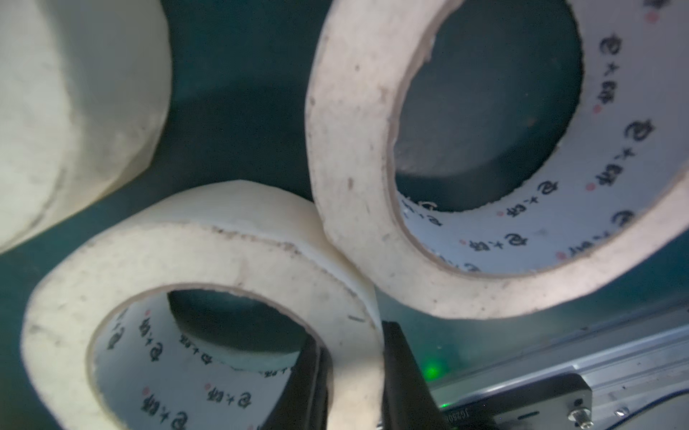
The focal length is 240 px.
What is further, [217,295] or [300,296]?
[217,295]

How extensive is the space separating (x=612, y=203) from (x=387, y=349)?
3.21 inches

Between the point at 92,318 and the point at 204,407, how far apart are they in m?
0.060

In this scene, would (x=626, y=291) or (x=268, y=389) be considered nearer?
(x=268, y=389)

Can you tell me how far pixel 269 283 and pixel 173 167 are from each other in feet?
0.204

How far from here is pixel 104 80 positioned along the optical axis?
57 mm

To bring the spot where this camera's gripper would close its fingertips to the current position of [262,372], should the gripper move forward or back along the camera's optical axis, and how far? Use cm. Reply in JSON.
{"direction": "forward", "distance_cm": 2.8}

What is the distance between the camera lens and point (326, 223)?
66mm

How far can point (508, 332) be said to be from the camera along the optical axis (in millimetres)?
152

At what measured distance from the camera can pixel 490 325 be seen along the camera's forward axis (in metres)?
0.147

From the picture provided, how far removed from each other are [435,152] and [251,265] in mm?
78

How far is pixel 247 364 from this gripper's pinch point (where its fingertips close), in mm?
62

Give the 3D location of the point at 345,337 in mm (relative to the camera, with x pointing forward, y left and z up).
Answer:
(72, -1, -36)

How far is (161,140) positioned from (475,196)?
5.01 inches

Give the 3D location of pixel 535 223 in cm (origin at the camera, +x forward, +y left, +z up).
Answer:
(8.7, -7.0, -0.5)

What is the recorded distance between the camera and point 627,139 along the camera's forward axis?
0.249 ft

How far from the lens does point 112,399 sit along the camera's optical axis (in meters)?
0.084

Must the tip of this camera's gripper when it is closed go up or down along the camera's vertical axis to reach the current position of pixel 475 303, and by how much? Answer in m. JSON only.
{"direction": "up", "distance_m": 0.023}

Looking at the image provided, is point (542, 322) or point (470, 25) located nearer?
point (470, 25)

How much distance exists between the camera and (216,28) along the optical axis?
0.075 m

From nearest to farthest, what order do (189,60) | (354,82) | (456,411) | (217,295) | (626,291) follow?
(354,82)
(189,60)
(217,295)
(626,291)
(456,411)

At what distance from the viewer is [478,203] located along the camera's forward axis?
0.351 ft

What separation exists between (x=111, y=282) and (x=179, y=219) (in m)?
0.029

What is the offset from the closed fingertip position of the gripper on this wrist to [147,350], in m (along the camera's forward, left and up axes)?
(0.001, 0.079, -0.002)

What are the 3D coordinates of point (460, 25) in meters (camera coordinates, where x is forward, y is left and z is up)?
(0.079, -0.039, 0.056)

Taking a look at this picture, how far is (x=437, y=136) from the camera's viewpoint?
9.4 centimetres

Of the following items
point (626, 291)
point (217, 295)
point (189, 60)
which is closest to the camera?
point (189, 60)
